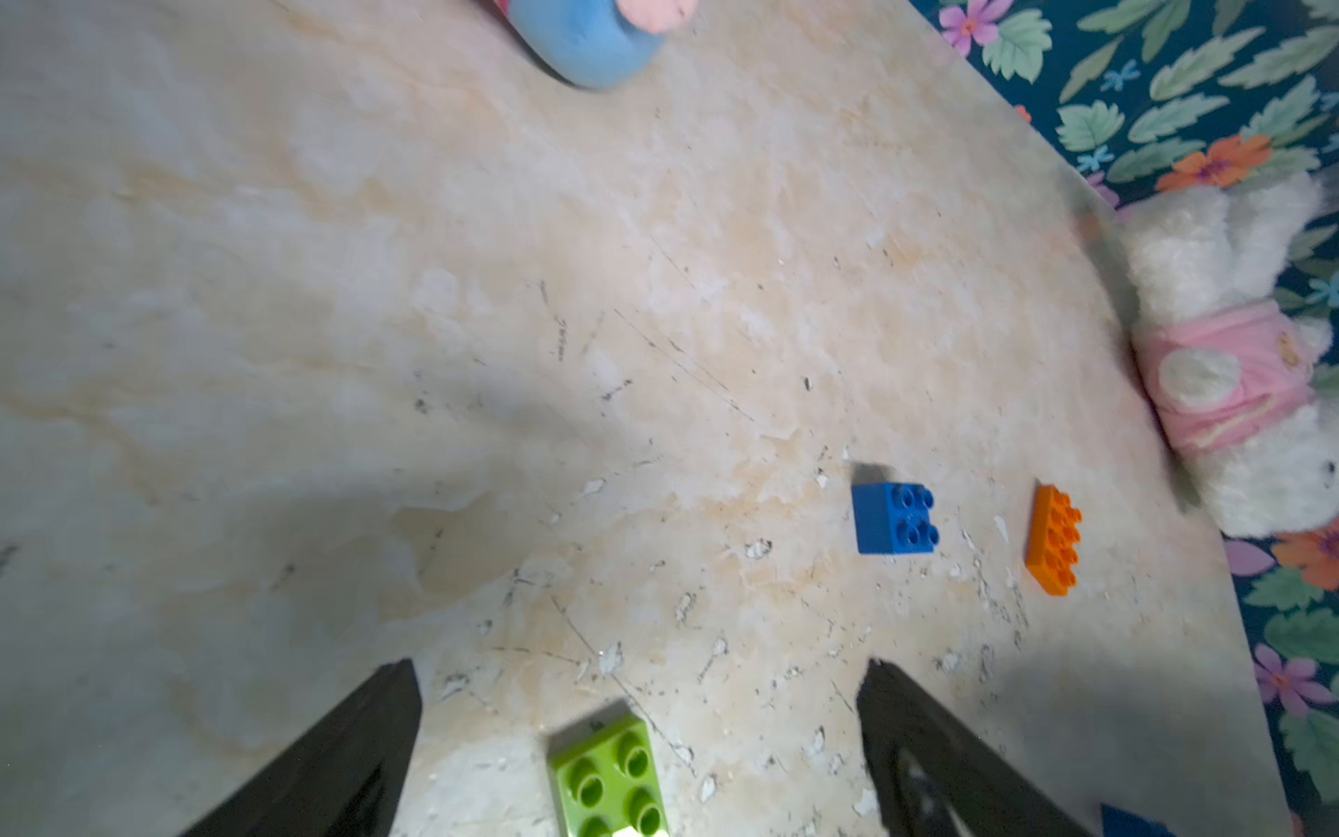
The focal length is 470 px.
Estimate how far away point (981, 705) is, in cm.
25.4
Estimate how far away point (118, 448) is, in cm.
11.6
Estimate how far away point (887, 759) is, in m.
0.088
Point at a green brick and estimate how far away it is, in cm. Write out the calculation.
Location: (609, 774)
Endpoints: (555, 793), (655, 773)
Apparent size = sqrt((655 - 555)**2 + (793 - 773)**2) = 102 px
Real size ~ 3.2 cm
Distance from the camera = focal length * real size / apparent size = 470 * 3.2 / 102 = 14.7 cm
